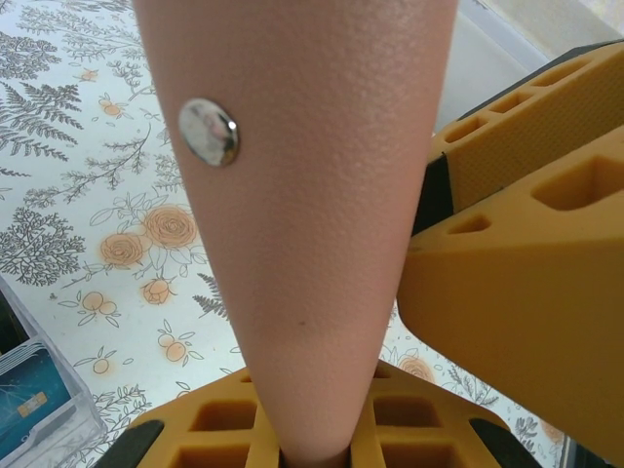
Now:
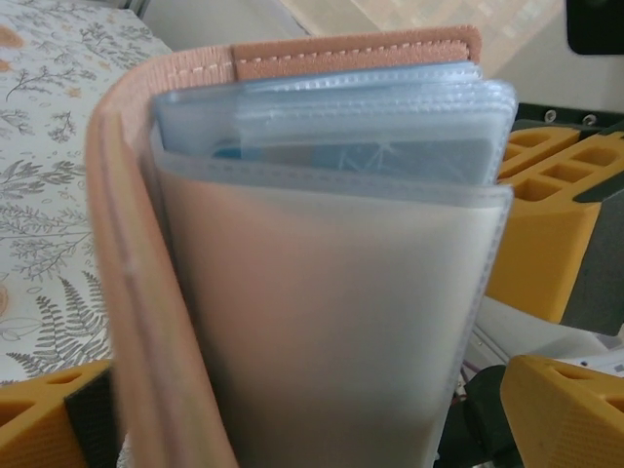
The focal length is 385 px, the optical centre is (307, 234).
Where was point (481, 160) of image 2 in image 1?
moved
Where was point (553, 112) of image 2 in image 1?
moved
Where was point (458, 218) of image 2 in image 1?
moved
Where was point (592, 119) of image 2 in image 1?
out of view
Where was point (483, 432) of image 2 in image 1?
out of view
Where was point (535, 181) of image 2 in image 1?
moved
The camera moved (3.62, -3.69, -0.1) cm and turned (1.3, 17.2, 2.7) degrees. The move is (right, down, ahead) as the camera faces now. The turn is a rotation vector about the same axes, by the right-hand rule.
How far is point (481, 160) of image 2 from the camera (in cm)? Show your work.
In image 1: it moved, so can't triangulate
Depth ≈ 6.3 cm
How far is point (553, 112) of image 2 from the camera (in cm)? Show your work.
In image 1: it moved, so can't triangulate
Depth ≈ 15.0 cm
